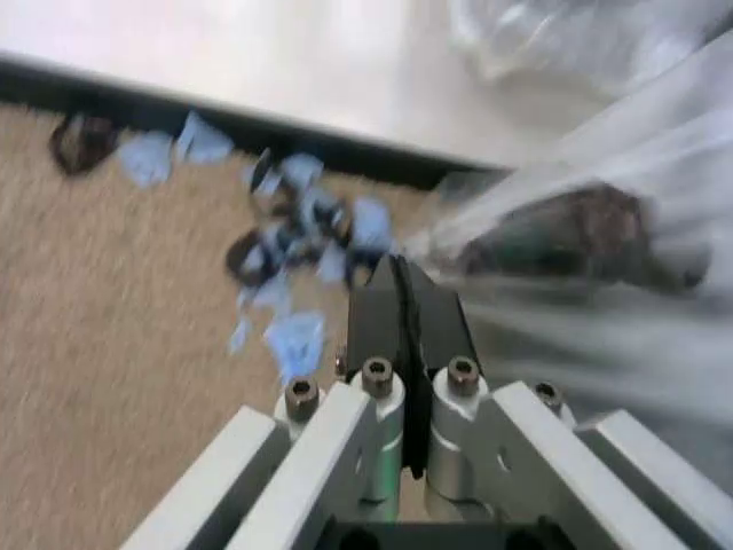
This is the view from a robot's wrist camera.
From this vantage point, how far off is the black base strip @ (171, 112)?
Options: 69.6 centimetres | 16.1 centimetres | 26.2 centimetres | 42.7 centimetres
42.7 centimetres
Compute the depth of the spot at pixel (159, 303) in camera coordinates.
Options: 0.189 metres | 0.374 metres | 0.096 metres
0.374 metres
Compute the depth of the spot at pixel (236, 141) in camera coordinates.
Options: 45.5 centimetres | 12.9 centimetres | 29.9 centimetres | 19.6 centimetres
45.5 centimetres
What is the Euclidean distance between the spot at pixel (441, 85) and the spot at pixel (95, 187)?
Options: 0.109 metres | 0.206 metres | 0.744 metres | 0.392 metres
0.392 metres
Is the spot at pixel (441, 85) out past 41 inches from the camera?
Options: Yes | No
No
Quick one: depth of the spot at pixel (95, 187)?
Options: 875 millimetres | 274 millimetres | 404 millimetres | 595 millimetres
404 millimetres
